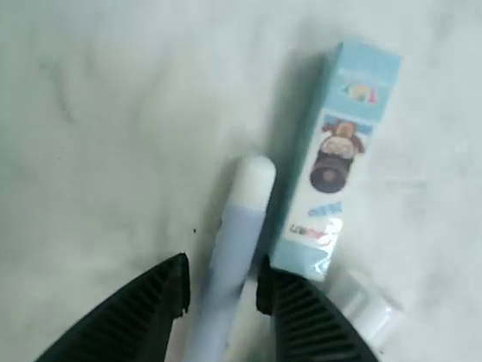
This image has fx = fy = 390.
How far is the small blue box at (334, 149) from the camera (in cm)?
10.6
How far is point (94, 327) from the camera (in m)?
0.092
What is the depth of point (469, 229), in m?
0.121
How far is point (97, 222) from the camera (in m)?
0.125
